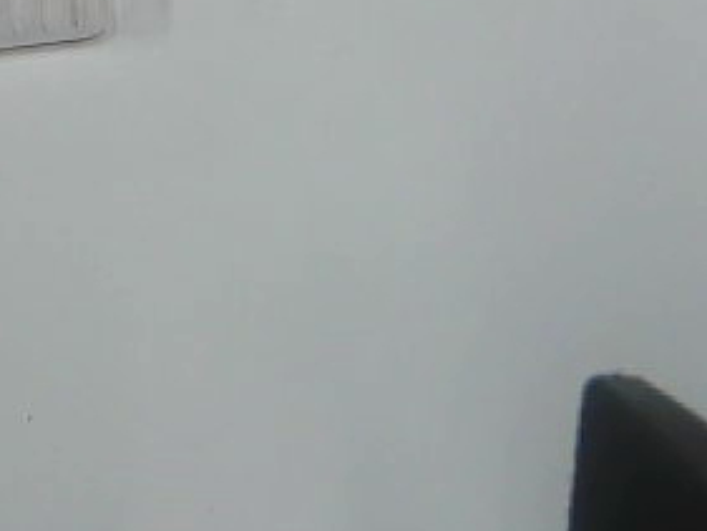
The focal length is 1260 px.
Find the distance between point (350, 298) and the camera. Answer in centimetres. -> roughly 37.4 cm
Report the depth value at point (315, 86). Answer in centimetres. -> roughly 41.2 cm
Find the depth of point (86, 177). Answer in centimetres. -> roughly 39.1 cm
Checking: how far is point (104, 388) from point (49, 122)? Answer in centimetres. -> roughly 9.7 cm
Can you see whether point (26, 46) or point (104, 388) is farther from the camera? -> point (26, 46)
